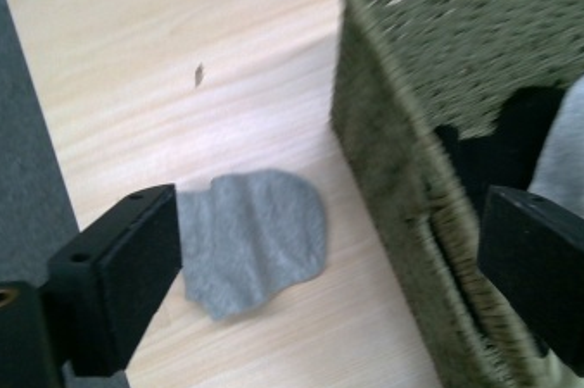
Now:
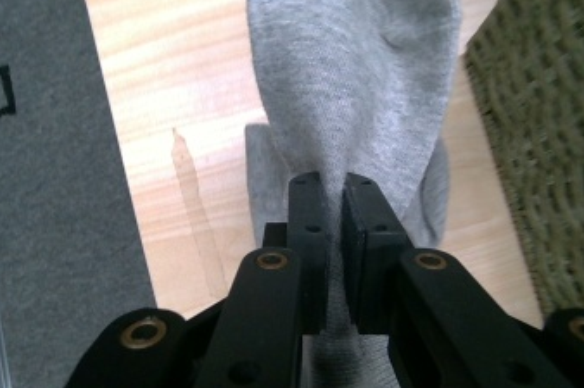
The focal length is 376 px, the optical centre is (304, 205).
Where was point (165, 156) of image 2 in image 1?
hidden
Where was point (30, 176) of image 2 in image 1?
[3, 243]
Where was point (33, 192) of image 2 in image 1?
[7, 258]
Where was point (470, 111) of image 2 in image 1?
[341, 160]
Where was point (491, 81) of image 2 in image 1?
[345, 140]
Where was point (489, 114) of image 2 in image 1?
[351, 162]
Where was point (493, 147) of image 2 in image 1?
[359, 185]
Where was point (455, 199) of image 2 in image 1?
[336, 227]
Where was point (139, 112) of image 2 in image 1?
[89, 189]
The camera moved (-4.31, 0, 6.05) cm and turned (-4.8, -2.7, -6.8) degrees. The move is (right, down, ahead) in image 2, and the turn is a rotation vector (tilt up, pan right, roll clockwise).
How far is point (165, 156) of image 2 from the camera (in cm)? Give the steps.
In image 1: hidden, so can't triangulate
Estimated depth ≈ 19.4 cm
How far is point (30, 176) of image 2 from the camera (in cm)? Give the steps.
In image 1: (3, 243)
Lens distortion: small
Corrected for the turn = (3, 243) rotated by (4.8, 2.7, 6.8) degrees = (31, 177)
Shift in x = 31 - 30 = 1 px, too small to triangulate
Estimated depth ≈ 85.1 cm
